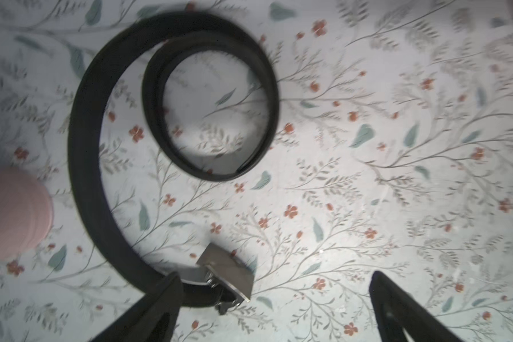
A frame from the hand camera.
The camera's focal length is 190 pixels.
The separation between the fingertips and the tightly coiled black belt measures 8.6 inches.
